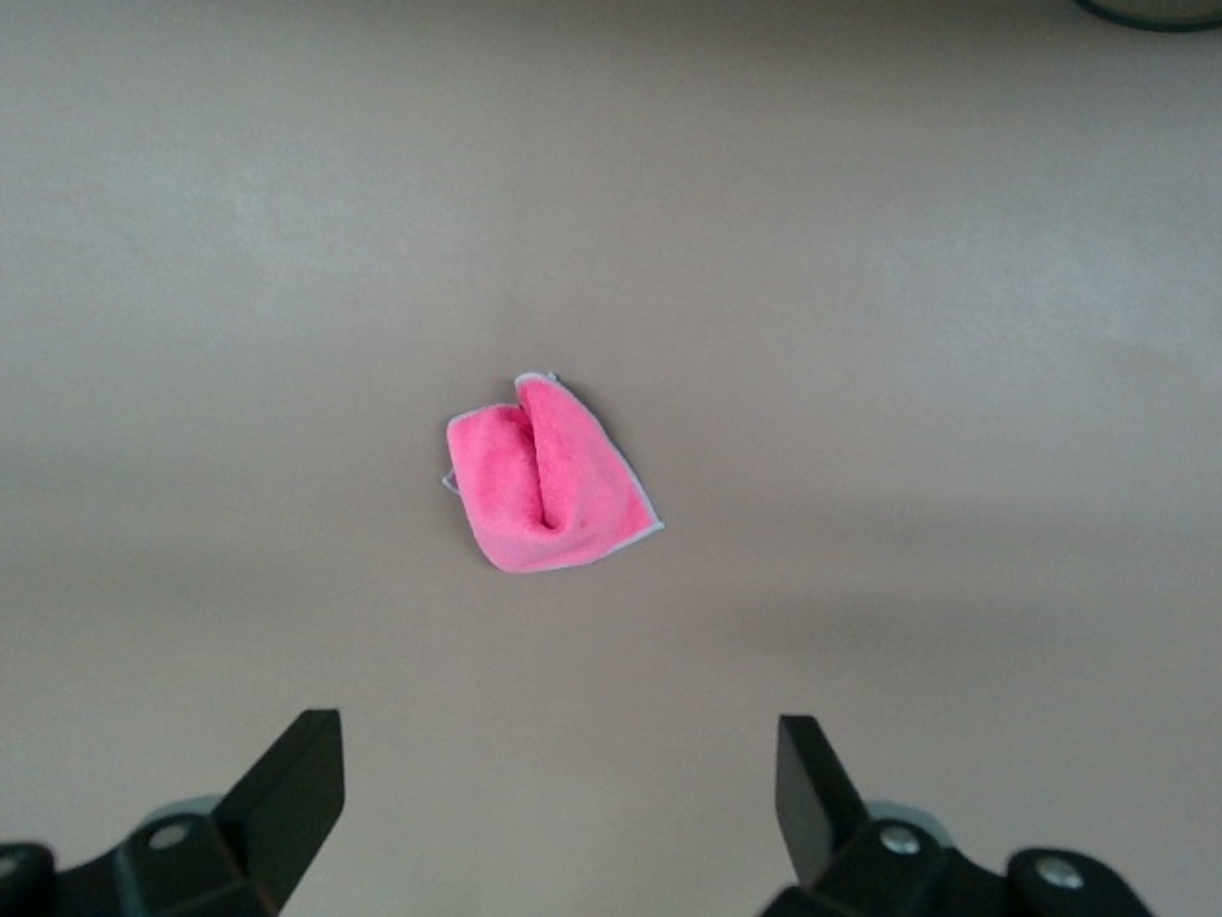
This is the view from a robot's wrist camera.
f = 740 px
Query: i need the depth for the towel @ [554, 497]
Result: 0.521 metres, roughly.
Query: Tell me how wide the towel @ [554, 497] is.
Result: 0.118 metres, roughly.
